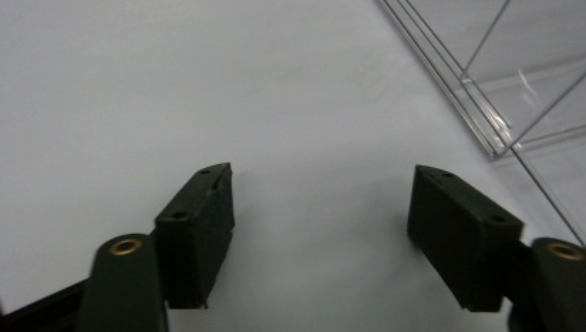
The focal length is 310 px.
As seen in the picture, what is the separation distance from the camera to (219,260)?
0.267ft

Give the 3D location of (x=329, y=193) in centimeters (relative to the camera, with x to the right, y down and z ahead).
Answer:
(1.4, 1.0, 12.0)

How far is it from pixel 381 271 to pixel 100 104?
14.4cm

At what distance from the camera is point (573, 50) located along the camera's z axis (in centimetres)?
15.9

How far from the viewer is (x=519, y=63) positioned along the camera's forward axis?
0.155 m

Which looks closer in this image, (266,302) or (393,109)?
(266,302)

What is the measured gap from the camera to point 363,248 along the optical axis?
0.356ft

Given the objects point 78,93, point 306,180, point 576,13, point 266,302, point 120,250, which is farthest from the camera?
point 576,13

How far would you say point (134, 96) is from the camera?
0.148 metres

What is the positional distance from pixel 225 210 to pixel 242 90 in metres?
0.078

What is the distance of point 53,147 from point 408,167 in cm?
15.2

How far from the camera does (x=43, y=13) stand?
18.3cm

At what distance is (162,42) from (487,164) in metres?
0.170

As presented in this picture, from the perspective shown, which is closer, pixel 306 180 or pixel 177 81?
pixel 306 180

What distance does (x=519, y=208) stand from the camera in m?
0.115

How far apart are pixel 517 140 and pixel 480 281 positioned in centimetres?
9.2

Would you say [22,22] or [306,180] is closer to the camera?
[306,180]

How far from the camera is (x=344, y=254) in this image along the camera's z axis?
10.8cm

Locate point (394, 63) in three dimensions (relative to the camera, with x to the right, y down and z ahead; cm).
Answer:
(5.1, -5.2, 15.6)

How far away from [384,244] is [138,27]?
174 millimetres

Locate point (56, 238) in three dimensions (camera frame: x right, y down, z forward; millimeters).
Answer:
(-87, 27, 112)

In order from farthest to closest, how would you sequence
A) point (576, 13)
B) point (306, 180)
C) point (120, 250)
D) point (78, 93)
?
1. point (576, 13)
2. point (78, 93)
3. point (306, 180)
4. point (120, 250)

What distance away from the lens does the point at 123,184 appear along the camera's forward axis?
12.3cm
